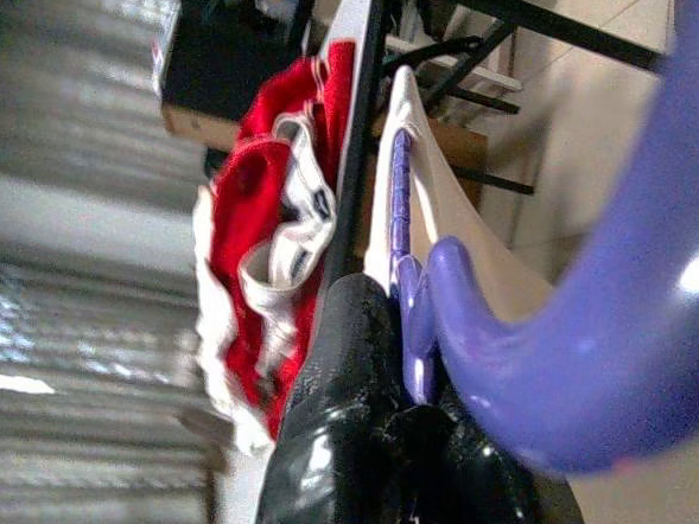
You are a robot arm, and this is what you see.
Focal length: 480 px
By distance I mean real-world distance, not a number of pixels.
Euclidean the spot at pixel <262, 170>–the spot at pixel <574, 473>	0.539 m
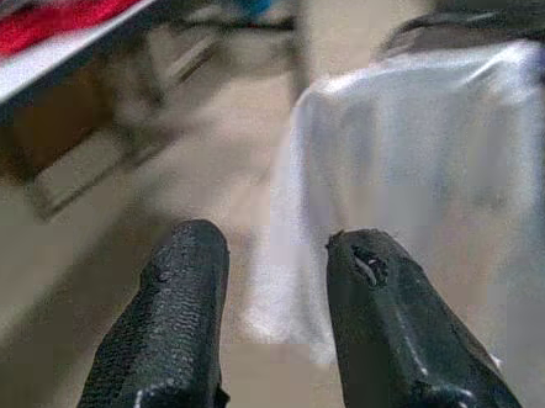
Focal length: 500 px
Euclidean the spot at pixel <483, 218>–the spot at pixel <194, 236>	0.283 m
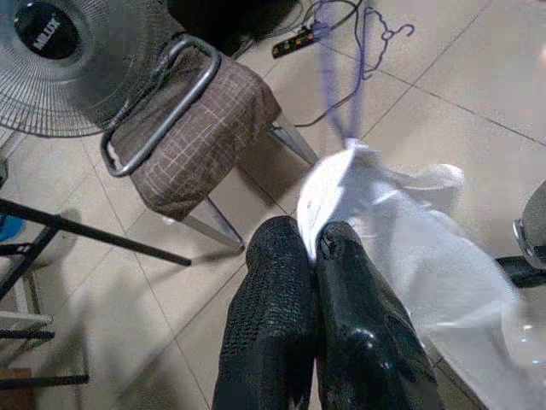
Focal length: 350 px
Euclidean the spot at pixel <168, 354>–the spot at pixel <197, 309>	0.161 m
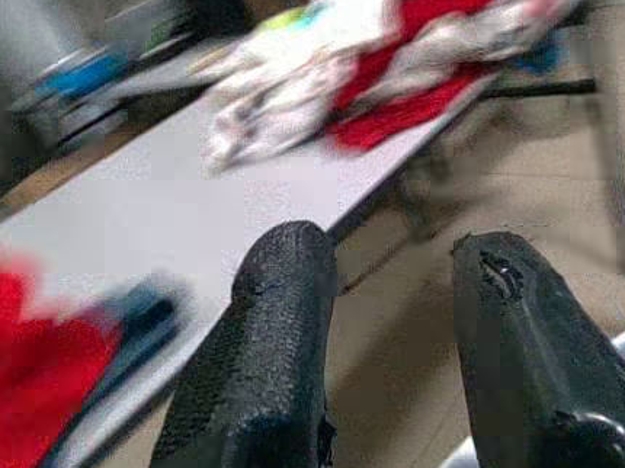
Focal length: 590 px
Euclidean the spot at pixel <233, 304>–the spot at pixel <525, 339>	0.036 m
